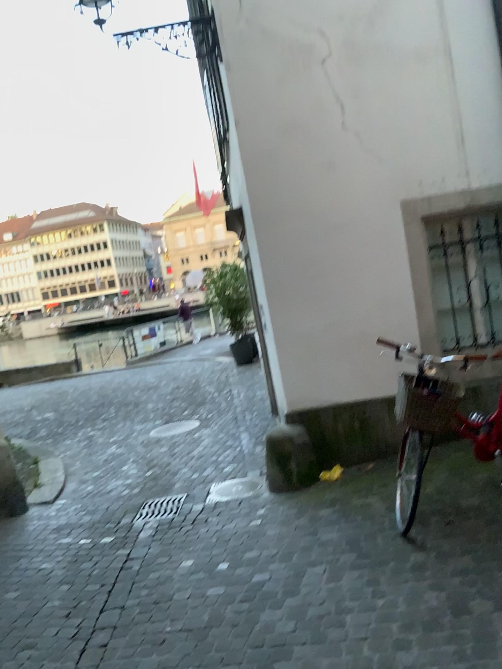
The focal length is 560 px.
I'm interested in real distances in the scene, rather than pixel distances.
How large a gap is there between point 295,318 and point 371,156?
4.76 ft

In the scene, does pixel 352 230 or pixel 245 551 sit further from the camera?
pixel 352 230

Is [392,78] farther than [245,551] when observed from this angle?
Yes

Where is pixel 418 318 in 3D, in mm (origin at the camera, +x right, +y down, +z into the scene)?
(1404, -70, 4645)

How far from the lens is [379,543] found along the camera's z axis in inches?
125

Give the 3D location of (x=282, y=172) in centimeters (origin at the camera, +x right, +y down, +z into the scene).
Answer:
(27, -127, 457)

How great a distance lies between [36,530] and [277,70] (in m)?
4.19

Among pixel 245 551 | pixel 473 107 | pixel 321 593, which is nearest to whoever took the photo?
pixel 321 593

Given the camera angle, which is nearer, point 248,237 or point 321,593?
point 321,593

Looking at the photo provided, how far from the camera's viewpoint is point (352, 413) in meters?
4.82

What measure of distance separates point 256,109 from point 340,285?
5.19ft

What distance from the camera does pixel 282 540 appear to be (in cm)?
350

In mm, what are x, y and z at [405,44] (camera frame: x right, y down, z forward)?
(1231, -2240, 4418)

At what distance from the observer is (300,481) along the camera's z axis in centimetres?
447

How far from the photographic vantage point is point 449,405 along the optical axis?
9.94 ft

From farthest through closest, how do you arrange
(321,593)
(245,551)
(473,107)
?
(473,107) > (245,551) > (321,593)

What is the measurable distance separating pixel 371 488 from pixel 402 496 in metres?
1.11

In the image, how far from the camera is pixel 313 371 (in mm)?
4746

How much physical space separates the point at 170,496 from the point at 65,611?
1.85 metres

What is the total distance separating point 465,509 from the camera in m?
3.33

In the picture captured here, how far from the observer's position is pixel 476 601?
2.44m

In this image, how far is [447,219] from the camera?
462cm

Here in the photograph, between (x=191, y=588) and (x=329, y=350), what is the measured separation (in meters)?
2.27
